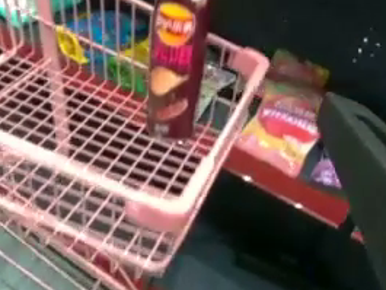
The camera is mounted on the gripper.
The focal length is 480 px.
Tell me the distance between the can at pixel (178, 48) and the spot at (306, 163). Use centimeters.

35.8

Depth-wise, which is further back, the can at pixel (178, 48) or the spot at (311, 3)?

spot at (311, 3)

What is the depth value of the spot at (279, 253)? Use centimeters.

114.5

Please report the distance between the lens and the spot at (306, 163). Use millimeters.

814

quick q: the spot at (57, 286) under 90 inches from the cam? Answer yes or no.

yes

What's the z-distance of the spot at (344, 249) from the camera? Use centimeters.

111.1

